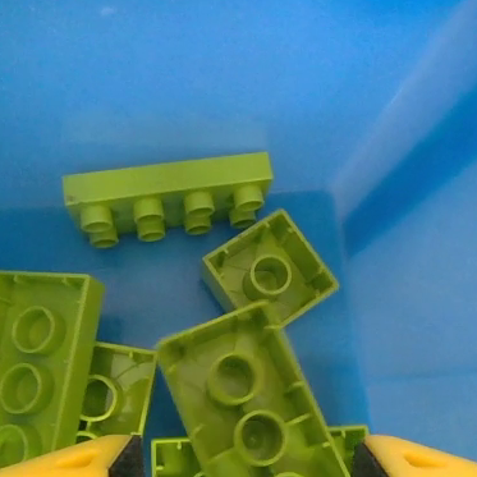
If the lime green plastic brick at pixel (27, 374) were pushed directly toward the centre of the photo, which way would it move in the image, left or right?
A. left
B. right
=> B.
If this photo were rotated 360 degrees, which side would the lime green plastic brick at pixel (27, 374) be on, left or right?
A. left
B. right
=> A.
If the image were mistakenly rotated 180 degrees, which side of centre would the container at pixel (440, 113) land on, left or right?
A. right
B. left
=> B.
